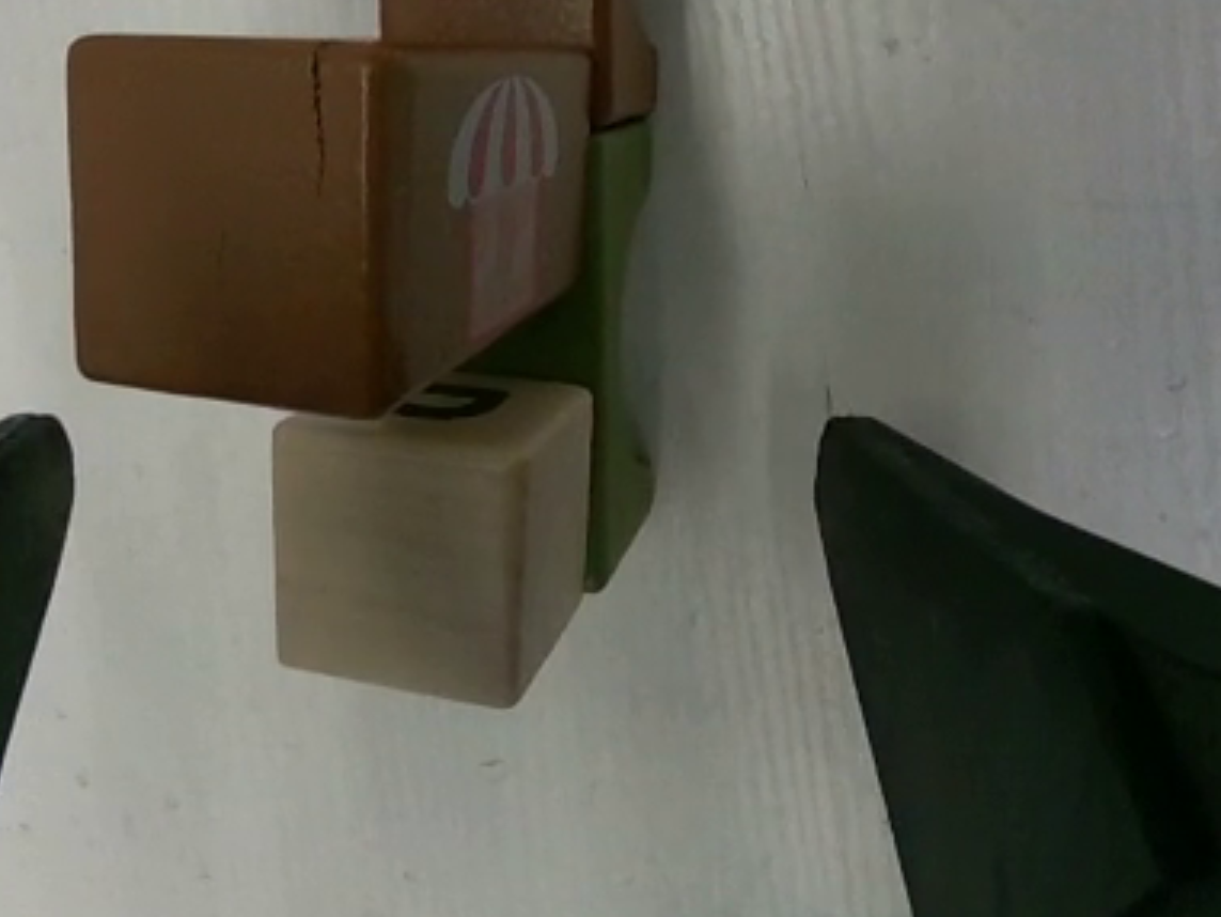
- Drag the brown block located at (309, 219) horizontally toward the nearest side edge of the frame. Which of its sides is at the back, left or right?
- Right.
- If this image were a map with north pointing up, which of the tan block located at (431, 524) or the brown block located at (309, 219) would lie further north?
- The brown block.
